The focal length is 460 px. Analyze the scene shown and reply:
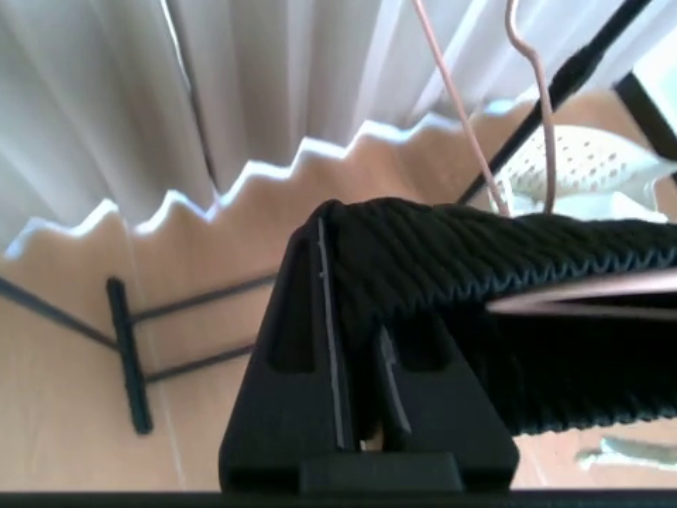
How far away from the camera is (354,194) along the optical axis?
55.34 inches

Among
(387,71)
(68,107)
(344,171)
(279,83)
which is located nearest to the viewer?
(68,107)

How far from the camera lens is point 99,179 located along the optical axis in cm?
113.6

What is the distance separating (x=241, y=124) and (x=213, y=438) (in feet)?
2.595

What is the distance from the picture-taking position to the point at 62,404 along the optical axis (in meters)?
1.095

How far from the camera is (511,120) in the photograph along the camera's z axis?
5.253ft

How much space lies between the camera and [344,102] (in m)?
1.211

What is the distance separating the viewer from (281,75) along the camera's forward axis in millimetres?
1008

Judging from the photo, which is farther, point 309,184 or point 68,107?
point 309,184

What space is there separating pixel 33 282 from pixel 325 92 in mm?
940

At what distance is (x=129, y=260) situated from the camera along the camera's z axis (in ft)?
4.098

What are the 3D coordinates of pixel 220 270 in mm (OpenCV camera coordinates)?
(-333, 45, 1272)

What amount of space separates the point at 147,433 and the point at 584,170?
52.07 inches

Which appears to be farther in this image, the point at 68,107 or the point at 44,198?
the point at 44,198

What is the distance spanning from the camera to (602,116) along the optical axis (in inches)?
65.39

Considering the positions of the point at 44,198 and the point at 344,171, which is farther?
the point at 344,171

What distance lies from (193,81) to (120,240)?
594 millimetres

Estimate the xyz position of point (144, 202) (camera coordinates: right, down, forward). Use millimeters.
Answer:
(-540, -144, 1240)

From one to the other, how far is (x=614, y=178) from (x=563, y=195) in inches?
5.65

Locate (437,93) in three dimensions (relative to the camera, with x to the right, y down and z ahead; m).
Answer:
(0.291, -0.475, 1.384)

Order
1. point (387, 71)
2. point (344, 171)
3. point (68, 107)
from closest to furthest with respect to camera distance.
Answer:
point (68, 107) < point (387, 71) < point (344, 171)

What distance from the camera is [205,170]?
3.804 feet

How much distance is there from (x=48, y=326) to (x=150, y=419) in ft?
1.238
